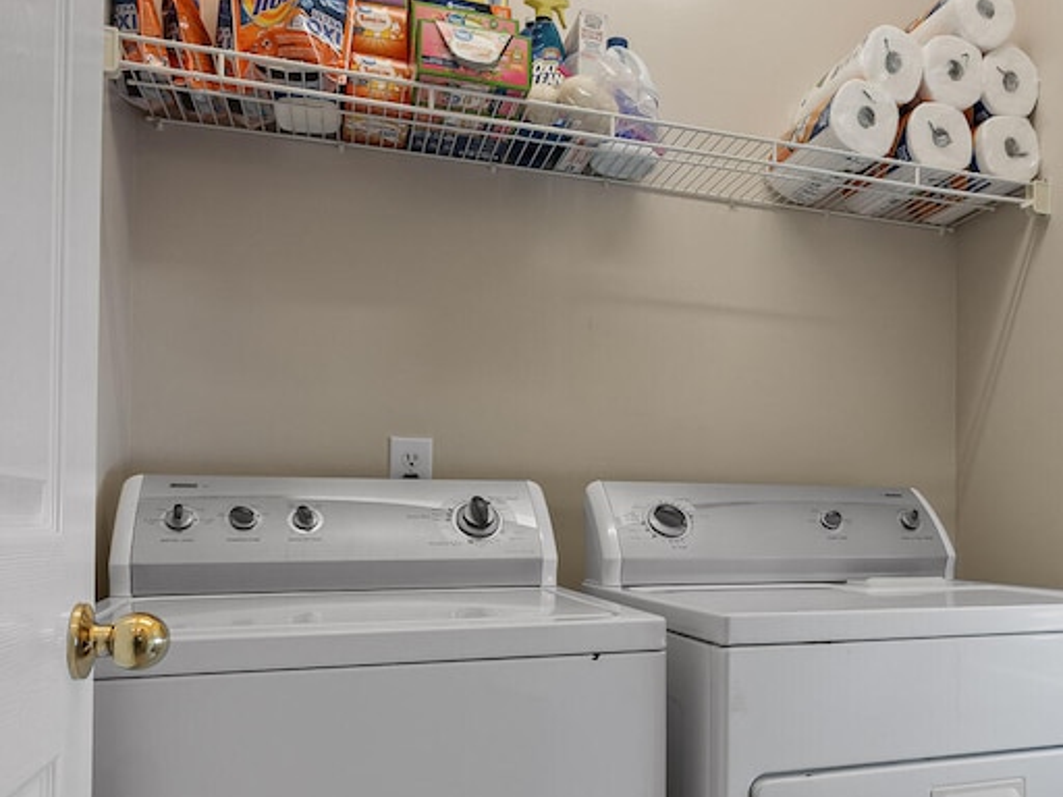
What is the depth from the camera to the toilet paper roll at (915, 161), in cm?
196.9
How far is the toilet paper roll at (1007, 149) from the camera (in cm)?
202.0
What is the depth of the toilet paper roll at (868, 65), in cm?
193.8
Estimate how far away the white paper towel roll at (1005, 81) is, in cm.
204.3
